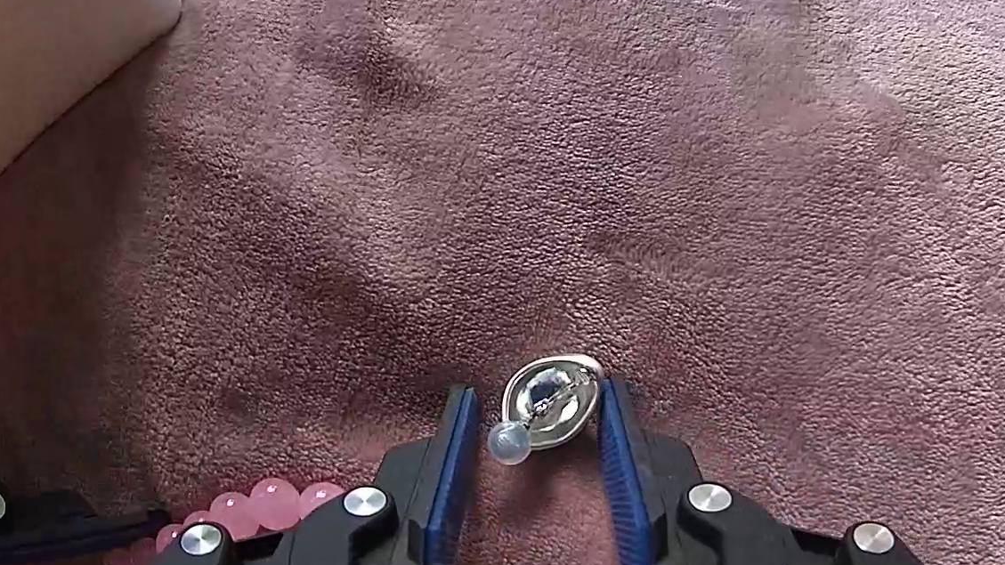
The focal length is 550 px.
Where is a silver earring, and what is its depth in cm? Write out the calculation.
Position in the image: (547, 411)
Opposite edges: (533, 453), (565, 355)
Span in pixels = √((565 − 533)² + (453 − 355)²) = 103 px
Actual span ≈ 2.2 cm
Distance from the camera = focal length × actual span ÷ span in pixels = 550 × 2.2 ÷ 103 = 11.7 cm
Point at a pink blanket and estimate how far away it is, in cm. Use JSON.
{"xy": [717, 66], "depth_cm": 13.4}
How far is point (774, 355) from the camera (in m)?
0.11
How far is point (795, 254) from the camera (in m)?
0.11
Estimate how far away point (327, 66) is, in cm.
14.4
